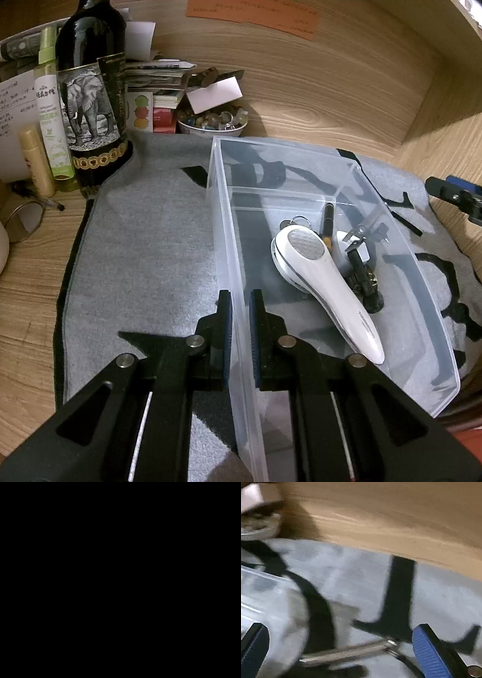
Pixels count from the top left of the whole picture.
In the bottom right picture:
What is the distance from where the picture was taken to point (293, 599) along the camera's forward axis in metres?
0.276

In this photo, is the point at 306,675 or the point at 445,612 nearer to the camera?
the point at 306,675

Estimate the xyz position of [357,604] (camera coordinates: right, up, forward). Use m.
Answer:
(-0.005, -0.032, 0.284)

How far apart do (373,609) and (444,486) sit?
0.700 feet

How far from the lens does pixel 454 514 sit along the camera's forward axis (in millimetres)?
321

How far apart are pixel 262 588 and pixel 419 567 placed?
235 mm

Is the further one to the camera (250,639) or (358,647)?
(358,647)

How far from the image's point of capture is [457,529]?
1.104 feet

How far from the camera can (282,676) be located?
202mm

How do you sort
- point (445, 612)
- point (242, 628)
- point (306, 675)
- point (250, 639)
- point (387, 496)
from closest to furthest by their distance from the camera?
point (250, 639) < point (306, 675) < point (242, 628) < point (445, 612) < point (387, 496)

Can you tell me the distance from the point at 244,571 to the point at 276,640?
8.8 cm

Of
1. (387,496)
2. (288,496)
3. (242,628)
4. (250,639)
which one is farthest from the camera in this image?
(288,496)

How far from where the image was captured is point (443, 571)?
13.12 inches

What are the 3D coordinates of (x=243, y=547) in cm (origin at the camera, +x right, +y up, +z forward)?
(-19.0, 5.3, 31.2)

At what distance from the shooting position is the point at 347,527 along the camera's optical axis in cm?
38.1

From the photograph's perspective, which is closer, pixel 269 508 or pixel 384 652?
pixel 384 652

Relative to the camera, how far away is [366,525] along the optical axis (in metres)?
0.371

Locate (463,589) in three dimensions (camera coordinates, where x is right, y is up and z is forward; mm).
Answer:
(155, -16, 304)

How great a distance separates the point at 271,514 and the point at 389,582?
0.738 ft

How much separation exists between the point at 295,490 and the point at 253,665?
33.9 centimetres

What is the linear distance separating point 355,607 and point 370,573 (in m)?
0.066

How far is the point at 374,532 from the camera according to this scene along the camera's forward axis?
1.235ft

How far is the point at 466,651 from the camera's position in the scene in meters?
0.247
